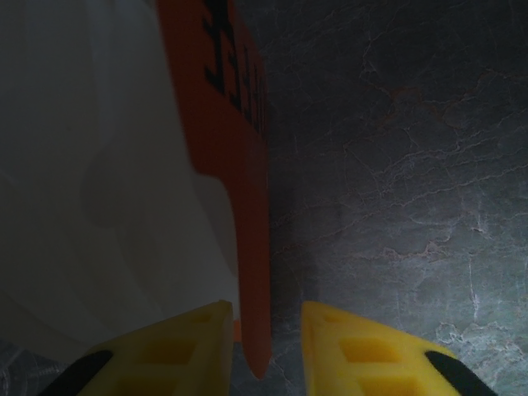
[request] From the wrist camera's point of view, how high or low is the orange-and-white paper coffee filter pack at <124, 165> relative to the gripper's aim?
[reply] 0.6 in up
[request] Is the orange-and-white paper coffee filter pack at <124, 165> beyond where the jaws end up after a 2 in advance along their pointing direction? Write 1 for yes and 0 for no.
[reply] 1
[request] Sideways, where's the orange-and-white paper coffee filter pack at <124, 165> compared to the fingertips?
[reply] 2.9 in to the left
